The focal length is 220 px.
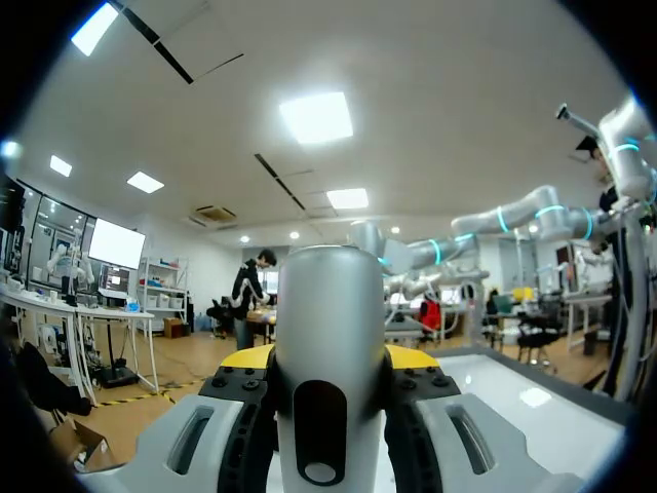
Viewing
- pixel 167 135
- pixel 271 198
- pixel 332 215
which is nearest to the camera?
pixel 167 135

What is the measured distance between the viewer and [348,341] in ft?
0.253

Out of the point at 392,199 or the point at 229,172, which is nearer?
the point at 229,172

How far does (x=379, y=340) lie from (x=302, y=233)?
5.022 meters

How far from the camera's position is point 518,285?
159.70 inches

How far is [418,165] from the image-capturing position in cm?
255.5

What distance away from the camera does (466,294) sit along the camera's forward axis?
81.43 inches

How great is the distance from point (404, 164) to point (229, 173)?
2.383 m

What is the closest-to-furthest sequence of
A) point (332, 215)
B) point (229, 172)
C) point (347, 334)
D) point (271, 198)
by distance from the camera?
point (347, 334)
point (229, 172)
point (271, 198)
point (332, 215)

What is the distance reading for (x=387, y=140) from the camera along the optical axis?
2148 millimetres

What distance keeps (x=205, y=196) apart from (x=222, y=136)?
1626 millimetres

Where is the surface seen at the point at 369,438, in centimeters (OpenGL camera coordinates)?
(1.5, -8.0, -6.8)

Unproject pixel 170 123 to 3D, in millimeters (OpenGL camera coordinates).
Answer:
(-1762, 1409, -1536)

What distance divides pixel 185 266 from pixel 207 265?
27.17 inches

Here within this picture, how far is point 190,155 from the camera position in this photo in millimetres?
2131

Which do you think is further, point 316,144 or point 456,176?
point 456,176

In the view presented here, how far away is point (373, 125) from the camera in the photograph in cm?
194.3

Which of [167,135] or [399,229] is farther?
[399,229]

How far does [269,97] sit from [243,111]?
0.320 metres

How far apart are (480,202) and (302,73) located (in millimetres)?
3588

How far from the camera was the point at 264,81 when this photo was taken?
4.436 feet

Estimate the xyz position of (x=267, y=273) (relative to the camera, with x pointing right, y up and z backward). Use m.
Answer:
(-1.846, -0.560, -5.874)

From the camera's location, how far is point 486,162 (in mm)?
2211
